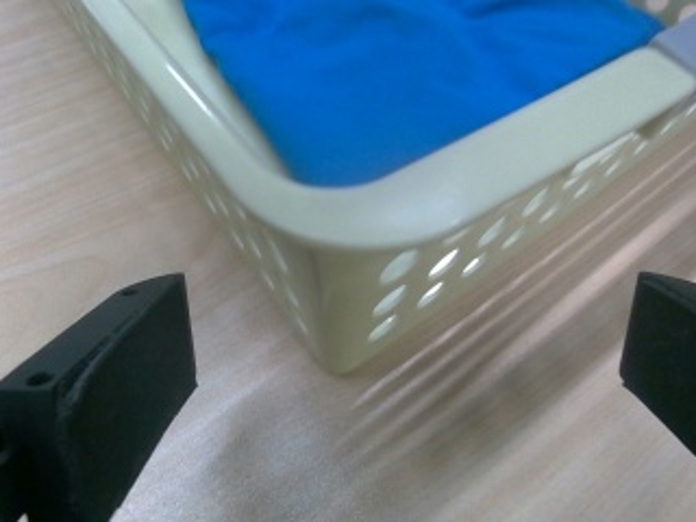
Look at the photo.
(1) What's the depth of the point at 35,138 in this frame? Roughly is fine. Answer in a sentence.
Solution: From the lens, the point at 35,138 is about 176mm away.
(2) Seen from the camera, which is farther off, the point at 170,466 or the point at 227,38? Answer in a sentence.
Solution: Checking the point at 170,466 against the point at 227,38, the farther from the camera turns out to be the point at 227,38.
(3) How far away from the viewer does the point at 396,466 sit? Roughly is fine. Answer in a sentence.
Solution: In this image, the depth of the point at 396,466 is roughly 117mm.
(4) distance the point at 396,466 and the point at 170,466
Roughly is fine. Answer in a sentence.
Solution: Taking depth into account, the point at 396,466 and the point at 170,466 are 56mm apart.
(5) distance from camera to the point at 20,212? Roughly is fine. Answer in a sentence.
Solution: Measured from the camera, the point at 20,212 is 158mm away.
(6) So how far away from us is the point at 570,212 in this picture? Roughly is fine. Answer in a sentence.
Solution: The picture puts the point at 570,212 at a depth of 155mm.
